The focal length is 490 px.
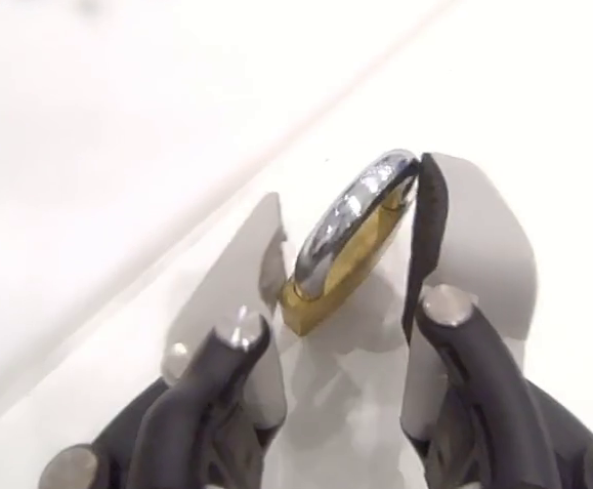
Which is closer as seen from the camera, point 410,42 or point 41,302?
point 41,302

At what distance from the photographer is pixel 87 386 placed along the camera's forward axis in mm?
141

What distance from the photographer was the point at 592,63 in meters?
0.175

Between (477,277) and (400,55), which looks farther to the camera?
(400,55)

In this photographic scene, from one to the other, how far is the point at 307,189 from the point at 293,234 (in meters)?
0.016

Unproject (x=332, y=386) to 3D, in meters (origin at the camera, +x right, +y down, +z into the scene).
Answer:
(0.010, 0.040, 0.141)

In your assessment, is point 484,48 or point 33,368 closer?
point 33,368

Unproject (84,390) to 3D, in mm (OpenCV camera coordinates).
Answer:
(-56, 39, 141)

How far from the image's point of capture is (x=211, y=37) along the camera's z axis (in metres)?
0.177

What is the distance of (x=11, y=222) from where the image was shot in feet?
0.507

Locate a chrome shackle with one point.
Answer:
(352, 198)

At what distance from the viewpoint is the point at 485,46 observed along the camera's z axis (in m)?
0.177

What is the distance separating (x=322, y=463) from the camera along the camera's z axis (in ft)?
0.446

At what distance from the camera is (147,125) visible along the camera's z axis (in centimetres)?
16.5

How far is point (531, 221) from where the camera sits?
155mm

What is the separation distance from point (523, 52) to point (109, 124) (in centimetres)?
15.2

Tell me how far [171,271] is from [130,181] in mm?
32
